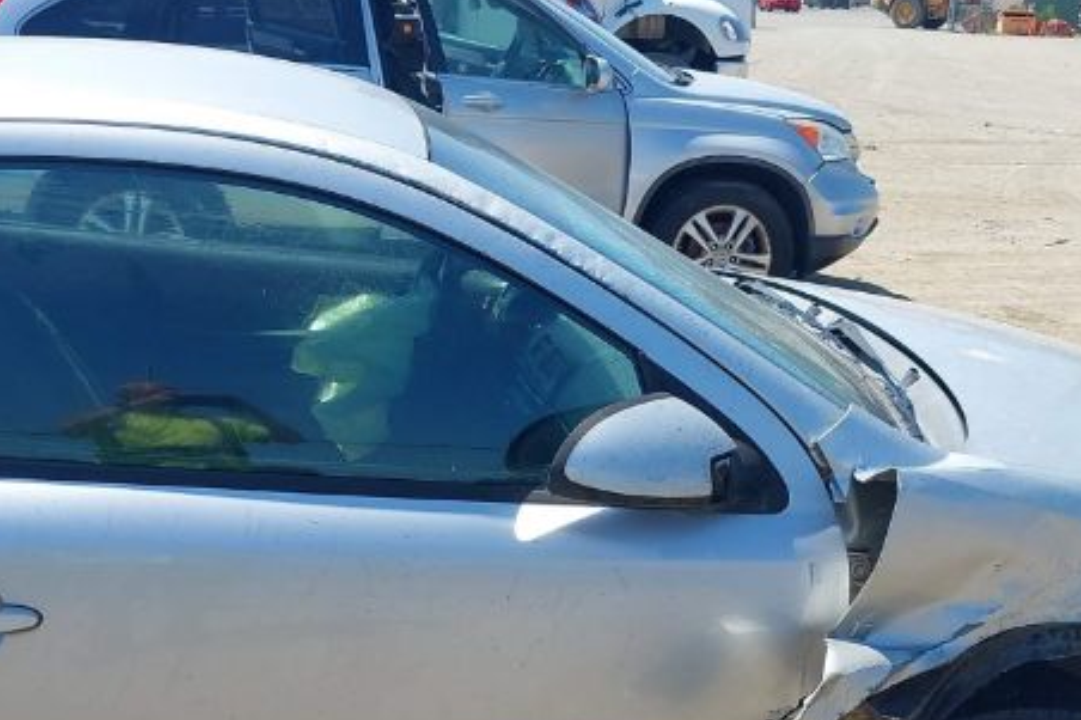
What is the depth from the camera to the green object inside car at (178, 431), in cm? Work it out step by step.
Edge pixels: (70, 427), (288, 434)
Physical span parallel to the image plane: about 35.3 cm
Span in the image = sqrt((288 - 70)^2 + (434 - 427)^2) = 218 px
Focal length: about 1630 px
Depth = focal length * physical span / span in the image = 1630 * 35.3 / 218 = 263.9 cm
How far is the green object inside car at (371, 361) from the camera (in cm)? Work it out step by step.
Edge pixels: (420, 282), (352, 461)
Physical span parallel to the image plane: about 32.5 cm
Span in the image = sqrt((420 - 352)^2 + (461 - 282)^2) = 191 px
Depth = focal length * physical span / span in the image = 1630 * 32.5 / 191 = 277.4 cm
